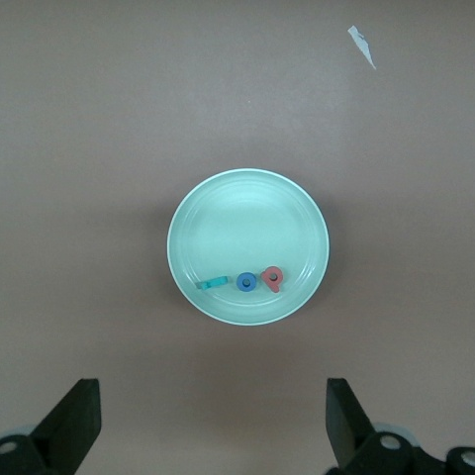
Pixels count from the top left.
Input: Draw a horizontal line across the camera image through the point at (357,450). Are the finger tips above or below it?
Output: above
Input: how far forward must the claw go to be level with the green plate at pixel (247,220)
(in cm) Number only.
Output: 32.4
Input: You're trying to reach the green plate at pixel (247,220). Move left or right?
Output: right
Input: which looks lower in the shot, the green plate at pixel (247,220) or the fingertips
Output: the fingertips
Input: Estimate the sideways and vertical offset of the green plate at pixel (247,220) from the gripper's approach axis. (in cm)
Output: right 2.1, up 6.1
